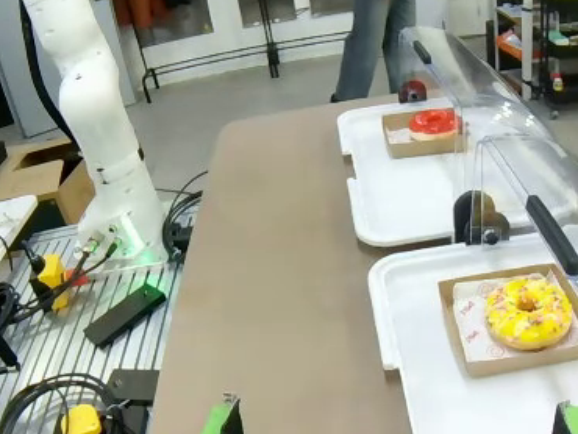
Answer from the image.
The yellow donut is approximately 9.2 cm in width.
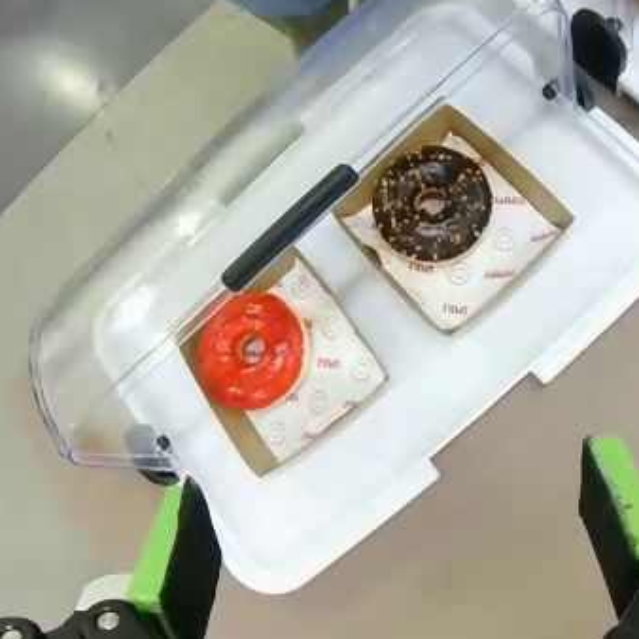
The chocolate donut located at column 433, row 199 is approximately 9.2 cm in width.
